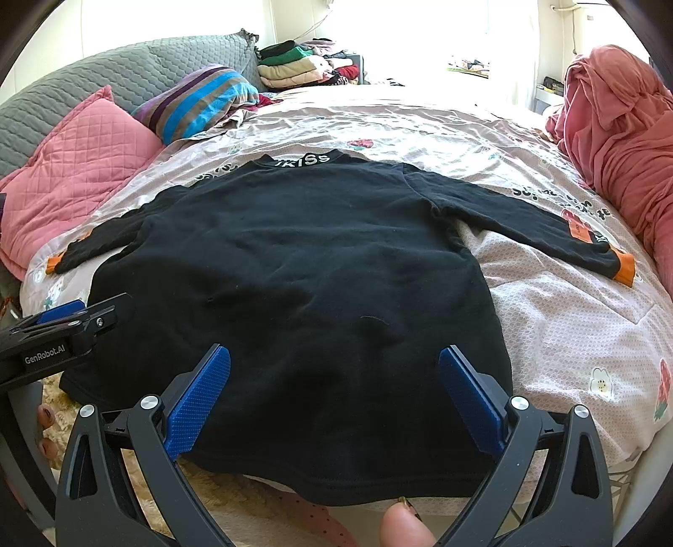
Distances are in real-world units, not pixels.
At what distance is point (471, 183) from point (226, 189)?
1.269 feet

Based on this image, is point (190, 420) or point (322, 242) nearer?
point (190, 420)

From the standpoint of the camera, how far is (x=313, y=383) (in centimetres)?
15.0

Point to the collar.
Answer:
[301, 160]

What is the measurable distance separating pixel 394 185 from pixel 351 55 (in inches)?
101.72

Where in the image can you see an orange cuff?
(625, 269)

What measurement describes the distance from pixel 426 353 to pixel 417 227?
0.509ft

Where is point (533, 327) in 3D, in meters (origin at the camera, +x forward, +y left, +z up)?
(0.153, -0.154, -0.040)

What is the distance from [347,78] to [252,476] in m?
2.502

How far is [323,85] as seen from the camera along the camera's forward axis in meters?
1.589

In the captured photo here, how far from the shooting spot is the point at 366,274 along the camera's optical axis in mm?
209

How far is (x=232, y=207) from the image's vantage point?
1.097ft

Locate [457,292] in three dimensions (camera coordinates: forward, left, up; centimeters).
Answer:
(18.8, -9.7, -1.2)

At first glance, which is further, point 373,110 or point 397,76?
point 397,76

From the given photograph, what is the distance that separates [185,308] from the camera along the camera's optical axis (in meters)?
0.195

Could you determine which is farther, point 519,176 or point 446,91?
point 446,91

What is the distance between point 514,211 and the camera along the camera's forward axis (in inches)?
11.20

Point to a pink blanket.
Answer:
(618, 126)

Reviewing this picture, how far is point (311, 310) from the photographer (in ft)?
0.597

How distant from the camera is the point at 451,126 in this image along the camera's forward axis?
1.903ft
